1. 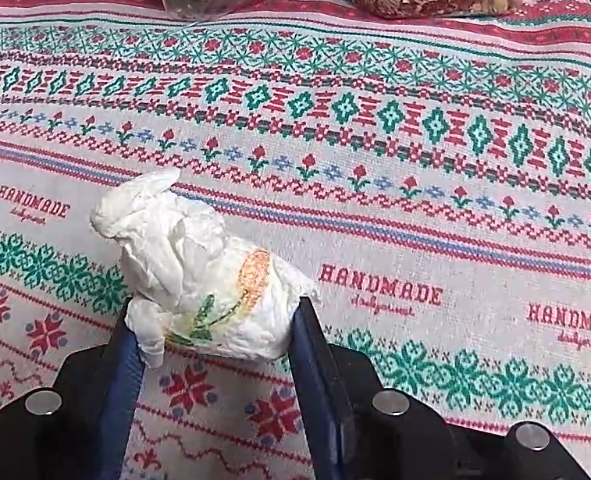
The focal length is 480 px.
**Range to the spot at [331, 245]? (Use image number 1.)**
approx. 163 millimeters

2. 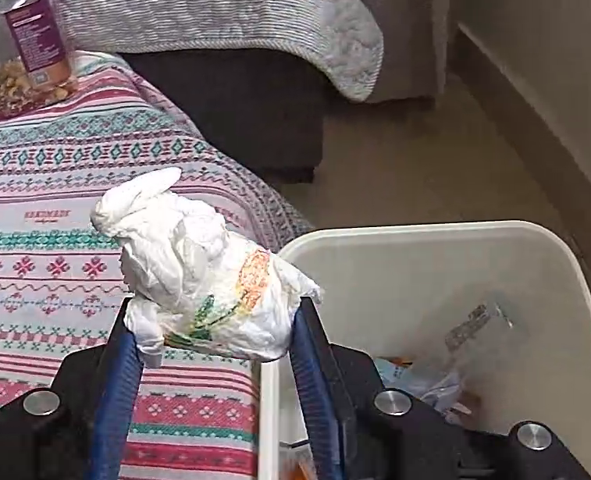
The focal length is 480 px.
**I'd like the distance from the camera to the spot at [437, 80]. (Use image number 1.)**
approx. 190 millimeters

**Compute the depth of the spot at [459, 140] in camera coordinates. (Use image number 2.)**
approx. 773 millimeters

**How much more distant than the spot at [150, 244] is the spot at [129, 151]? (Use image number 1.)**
approx. 82 millimeters

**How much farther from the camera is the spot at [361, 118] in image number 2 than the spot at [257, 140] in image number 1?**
624 millimeters

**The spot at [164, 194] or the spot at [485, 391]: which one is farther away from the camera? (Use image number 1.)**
the spot at [485, 391]

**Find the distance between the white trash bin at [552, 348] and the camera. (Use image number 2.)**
approx. 319 millimeters

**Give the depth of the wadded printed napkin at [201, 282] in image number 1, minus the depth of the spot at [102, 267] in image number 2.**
-204 millimeters

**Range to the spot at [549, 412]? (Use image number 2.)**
approx. 314 millimeters

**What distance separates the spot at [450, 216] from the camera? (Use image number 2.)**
approx. 677 millimeters

